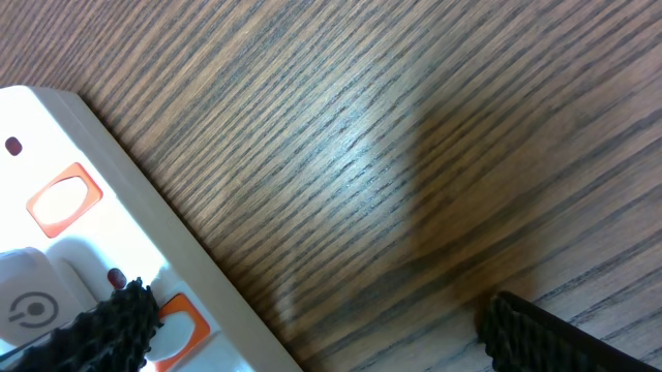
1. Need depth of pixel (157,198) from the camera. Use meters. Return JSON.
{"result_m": 0.120}
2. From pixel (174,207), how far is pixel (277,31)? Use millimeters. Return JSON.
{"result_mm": 73}
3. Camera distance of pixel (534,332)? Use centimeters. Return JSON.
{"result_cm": 7.7}
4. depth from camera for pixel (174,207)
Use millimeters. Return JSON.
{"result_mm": 125}
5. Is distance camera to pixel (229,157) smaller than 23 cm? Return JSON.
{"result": true}
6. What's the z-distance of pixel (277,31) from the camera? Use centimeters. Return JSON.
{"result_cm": 10.9}
